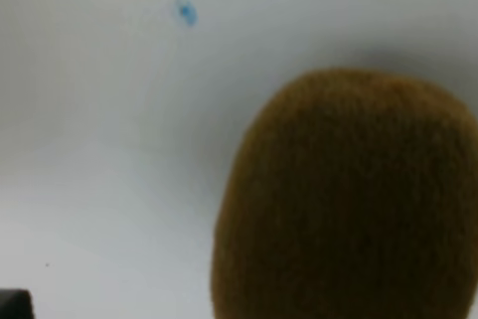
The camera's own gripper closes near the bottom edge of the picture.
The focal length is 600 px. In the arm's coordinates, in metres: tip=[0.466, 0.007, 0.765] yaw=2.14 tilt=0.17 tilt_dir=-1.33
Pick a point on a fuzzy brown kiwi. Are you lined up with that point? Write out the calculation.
Fuzzy brown kiwi: pixel (356, 224)
Where the gripper would land: (270, 316)
Gap right in the image ≈ 0.016 m
Gap up in the image ≈ 0.023 m
Image right, in the arm's axes = (cos(yaw), sin(yaw)) = (cos(2.14), sin(2.14)) = (-0.539, 0.842)
Image up, in the arm's axes = (-sin(yaw), cos(yaw)) = (-0.842, -0.539)
Move = gap right × image right + gap up × image up = 0.016 × (-0.539, 0.842) + 0.023 × (-0.842, -0.539) = (-0.028, 0.001) m
Goal = tip + move = (0.466, 0.007) + (-0.028, 0.001) = (0.438, 0.008) m
Distance to move = √((-0.028)² + 0.001²) = 0.028 m
Lined up (within 0.02 m)? 0.028 ≥ 0.02, so no
